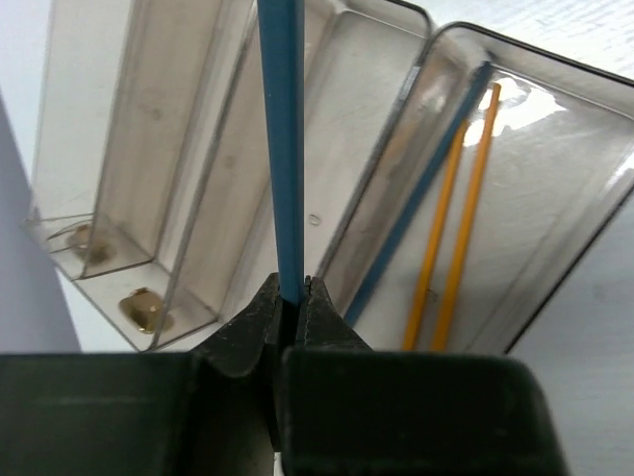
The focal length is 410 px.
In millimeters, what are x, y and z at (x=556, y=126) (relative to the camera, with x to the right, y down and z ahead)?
(104, -48, 177)

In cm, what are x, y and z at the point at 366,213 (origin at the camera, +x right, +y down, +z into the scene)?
(2.7, -1.4, 22.4)

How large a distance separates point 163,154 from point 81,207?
11.5 centimetres

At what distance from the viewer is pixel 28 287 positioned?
0.432 m

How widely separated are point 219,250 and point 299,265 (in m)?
0.187

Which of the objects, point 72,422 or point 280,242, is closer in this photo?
point 72,422

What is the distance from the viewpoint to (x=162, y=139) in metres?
0.273

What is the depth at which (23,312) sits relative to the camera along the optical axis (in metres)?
0.423

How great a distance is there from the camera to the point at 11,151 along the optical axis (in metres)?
0.444

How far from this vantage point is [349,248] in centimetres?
22.9

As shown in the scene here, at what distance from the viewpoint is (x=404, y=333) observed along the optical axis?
0.229 metres

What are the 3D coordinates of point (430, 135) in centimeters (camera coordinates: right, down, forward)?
(5.6, -5.1, 20.3)

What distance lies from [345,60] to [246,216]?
0.371ft

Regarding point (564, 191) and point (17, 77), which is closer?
point (564, 191)

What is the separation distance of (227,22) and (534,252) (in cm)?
22.3

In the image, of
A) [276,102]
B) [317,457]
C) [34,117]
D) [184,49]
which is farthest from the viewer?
[34,117]

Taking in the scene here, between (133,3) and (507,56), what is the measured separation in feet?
0.843

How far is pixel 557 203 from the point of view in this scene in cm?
18.2

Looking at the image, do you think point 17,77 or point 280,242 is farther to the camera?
point 17,77

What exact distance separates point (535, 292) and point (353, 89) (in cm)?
13.8

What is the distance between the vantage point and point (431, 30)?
14.2 centimetres

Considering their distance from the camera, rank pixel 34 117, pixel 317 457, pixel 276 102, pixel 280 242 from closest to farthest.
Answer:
1. pixel 317 457
2. pixel 276 102
3. pixel 280 242
4. pixel 34 117

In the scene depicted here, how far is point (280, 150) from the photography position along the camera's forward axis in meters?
0.082
